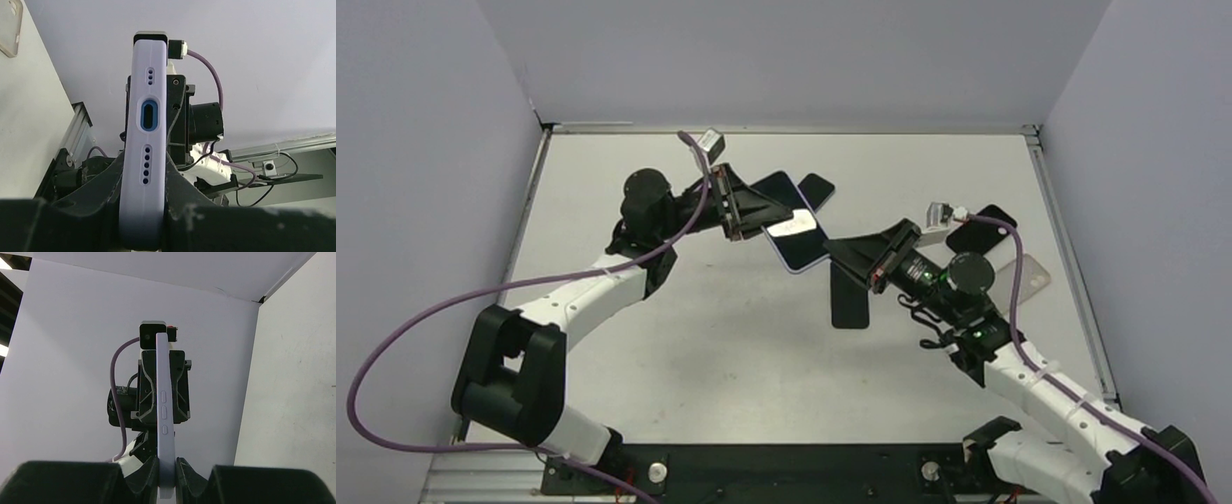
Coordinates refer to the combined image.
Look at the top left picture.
Based on this photo, what's the distance between the lavender phone case at column 145, row 154 and the surface at column 295, row 68? In meters, please.

Looks like 0.83m.

Let me know the depth of the lavender phone case at column 145, row 154. In meters, please.

0.09m or so.

Could you estimate how far the surface at column 277, row 32 is from the camera? In meters, please.

0.73m.

Which is closest to the camera between the surface at column 322, row 83 and the surface at column 58, row 16?

The surface at column 58, row 16, by the look of it.

distance from camera to the surface at column 97, row 114? In meters, please.

Estimated at 0.85m.

Is the separation between the surface at column 295, row 68 and the camera under 0.33m?

No.

How far away does the surface at column 256, row 43 sit from the point where this was shot? In meters, please.

Approximately 0.75m.

